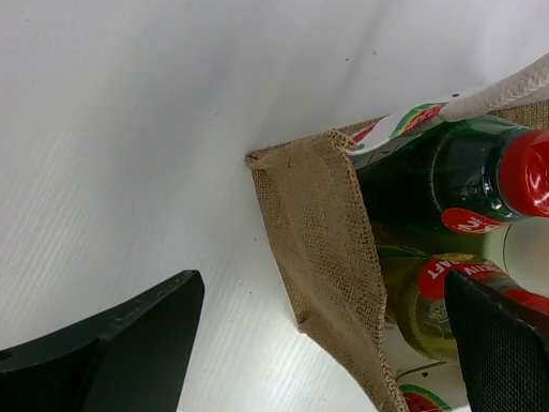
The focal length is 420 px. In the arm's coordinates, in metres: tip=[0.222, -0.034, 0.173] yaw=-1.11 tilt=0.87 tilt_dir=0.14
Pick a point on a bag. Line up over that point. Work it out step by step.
Bag: pixel (317, 225)
Going straight down, the gripper lands at: (246, 241)
Offset right in the image ≈ 0.016 m
Offset up in the image ≈ 0.017 m
Image right, in the arm's axes = (cos(yaw), sin(yaw)) = (cos(-1.11), sin(-1.11)) = (0.445, -0.896)
Image up, in the arm's axes = (-sin(yaw), cos(yaw)) = (0.896, 0.445)
Move = offset right × image right + offset up × image up = 0.016 × (0.445, -0.896) + 0.017 × (0.896, 0.445) = (0.022, -0.007) m
Goal = tip + move = (0.222, -0.034) + (0.022, -0.007) = (0.244, -0.041) m
Distance to move = √(0.022² + (-0.007)²) = 0.023 m
Lined up before the move (within 0.02 m)? 0.023 ≥ 0.02, so no
